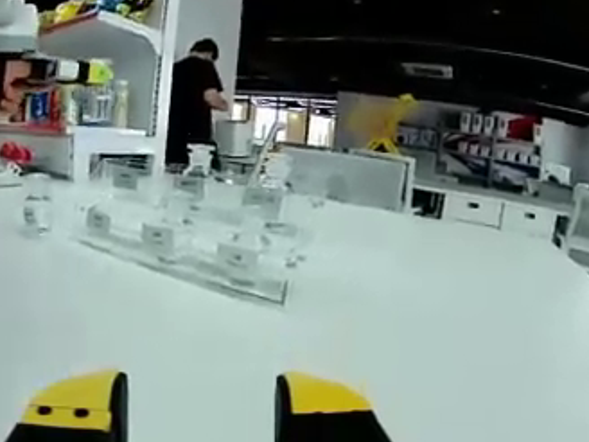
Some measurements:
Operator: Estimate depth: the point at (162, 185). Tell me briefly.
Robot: Looks like 49.4 centimetres.
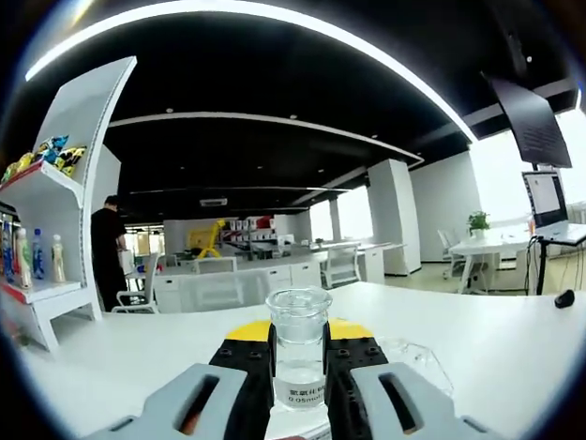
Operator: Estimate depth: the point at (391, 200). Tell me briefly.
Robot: Looks like 390.1 centimetres.
